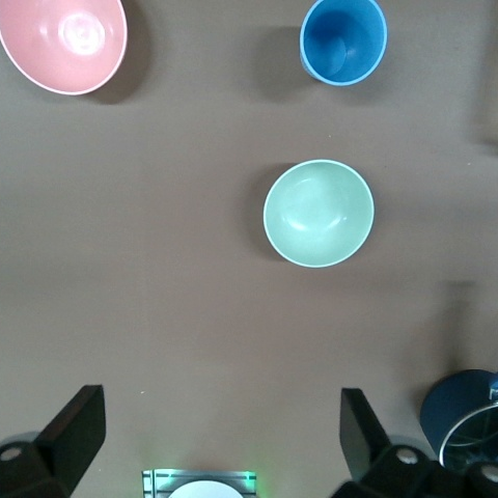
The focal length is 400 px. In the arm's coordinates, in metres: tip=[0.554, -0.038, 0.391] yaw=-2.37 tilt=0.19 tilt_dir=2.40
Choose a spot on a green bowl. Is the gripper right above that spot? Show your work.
Green bowl: at (317, 206)
Going straight down, the gripper lands at: (238, 207)
Offset right in the image ≈ 0.106 m
Offset up in the image ≈ 0.001 m
Image right, in the arm's axes = (cos(yaw), sin(yaw)) = (cos(-2.37), sin(-2.37)) = (-0.717, -0.697)
Image up, in the arm's axes = (-sin(yaw), cos(yaw)) = (0.697, -0.717)
Move = offset right × image right + offset up × image up = 0.106 × (-0.717, -0.697) + 0.001 × (0.697, -0.717) = (-0.075, -0.075) m
Goal = tip + move = (0.554, -0.038) + (-0.075, -0.075) = (0.479, -0.113) m
Distance to move = √((-0.075)² + (-0.075)²) = 0.106 m
Lined up (within 0.02 m)? 0.106 ≥ 0.02, so no
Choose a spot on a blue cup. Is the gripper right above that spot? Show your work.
Blue cup: at (343, 31)
Going straight down, the gripper lands at: (238, 207)
Offset right in the image ≈ 0.124 m
Offset up in the image ≈ 0.209 m
Image right, in the arm's axes = (cos(yaw), sin(yaw)) = (cos(-2.37), sin(-2.37)) = (-0.717, -0.697)
Image up, in the arm's axes = (-sin(yaw), cos(yaw)) = (0.697, -0.717)
Move = offset right × image right + offset up × image up = 0.124 × (-0.717, -0.697) + 0.209 × (0.697, -0.717) = (0.057, -0.236) m
Goal = tip + move = (0.554, -0.038) + (0.057, -0.236) = (0.611, -0.274) m
Distance to move = √(0.057² + (-0.236)²) = 0.243 m
Lined up (within 0.02 m)? 0.243 ≥ 0.02, so no
